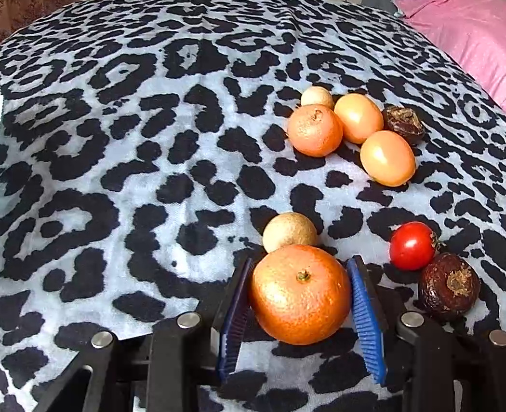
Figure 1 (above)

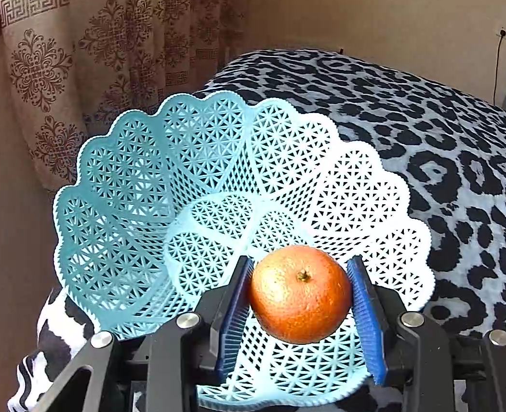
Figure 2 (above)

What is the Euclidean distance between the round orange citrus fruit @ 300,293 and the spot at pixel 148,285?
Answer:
The distance separating the round orange citrus fruit @ 300,293 and the spot at pixel 148,285 is roughly 10.0 cm.
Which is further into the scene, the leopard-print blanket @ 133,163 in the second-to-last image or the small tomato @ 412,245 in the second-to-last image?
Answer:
Between the leopard-print blanket @ 133,163 in the second-to-last image and the small tomato @ 412,245 in the second-to-last image, the greater distance from the camera belongs to the leopard-print blanket.
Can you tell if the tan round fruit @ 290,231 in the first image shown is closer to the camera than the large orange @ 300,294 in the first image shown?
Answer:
nope
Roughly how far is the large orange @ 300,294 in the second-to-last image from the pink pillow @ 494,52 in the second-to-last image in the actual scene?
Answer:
The pink pillow @ 494,52 in the second-to-last image lies at a distance from the large orange @ 300,294 in the second-to-last image of about 130.1 cm.
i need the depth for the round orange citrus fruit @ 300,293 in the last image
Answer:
The round orange citrus fruit @ 300,293 in the last image lies at roughly 10.0 cm from the camera.
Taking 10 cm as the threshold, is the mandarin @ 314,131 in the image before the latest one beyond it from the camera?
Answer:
yep
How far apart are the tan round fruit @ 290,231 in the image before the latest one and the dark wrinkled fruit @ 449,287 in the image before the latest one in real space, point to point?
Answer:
Taking depth into account, the tan round fruit @ 290,231 in the image before the latest one and the dark wrinkled fruit @ 449,287 in the image before the latest one are 9.6 cm apart.
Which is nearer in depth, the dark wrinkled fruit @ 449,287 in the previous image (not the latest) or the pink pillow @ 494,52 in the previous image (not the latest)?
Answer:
From the camera's viewpoint, the closer of the dark wrinkled fruit @ 449,287 in the previous image (not the latest) and the pink pillow @ 494,52 in the previous image (not the latest) is the dark wrinkled fruit.
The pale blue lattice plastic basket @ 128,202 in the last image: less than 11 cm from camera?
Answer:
nope
